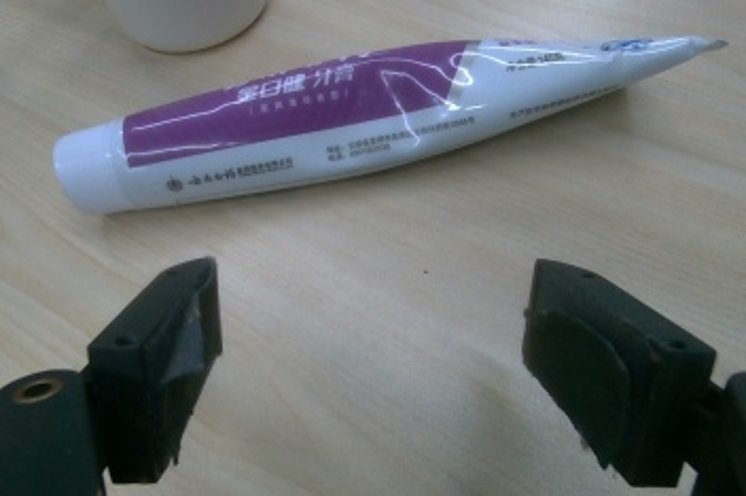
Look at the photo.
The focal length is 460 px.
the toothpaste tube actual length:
19.2 cm
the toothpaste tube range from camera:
14.0 cm
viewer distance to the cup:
18.5 cm
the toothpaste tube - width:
3.4 cm
